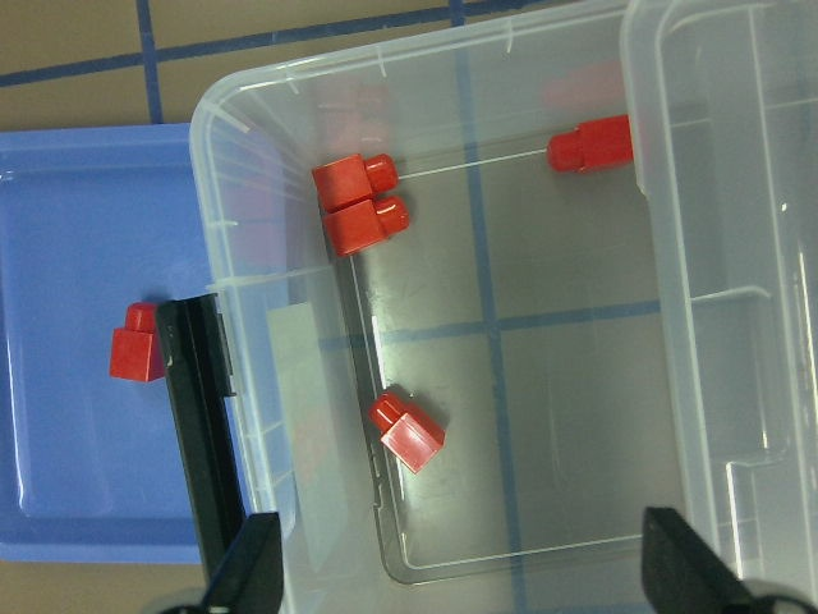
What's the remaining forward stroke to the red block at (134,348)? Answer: Around 277 millimetres to go.
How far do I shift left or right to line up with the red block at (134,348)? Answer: It comes to 220 millimetres to the left.
